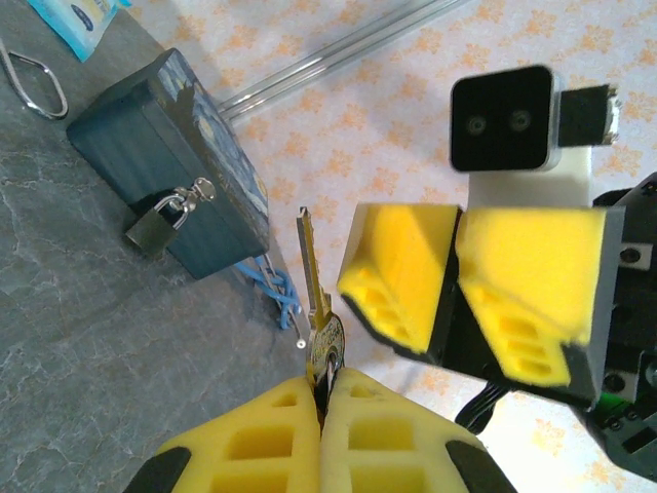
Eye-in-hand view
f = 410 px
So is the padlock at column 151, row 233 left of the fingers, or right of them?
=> left
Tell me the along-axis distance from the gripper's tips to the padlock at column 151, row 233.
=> About 21.1cm along the axis.
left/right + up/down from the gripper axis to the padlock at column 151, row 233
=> Move the gripper 13.6cm left and 5.3cm down.
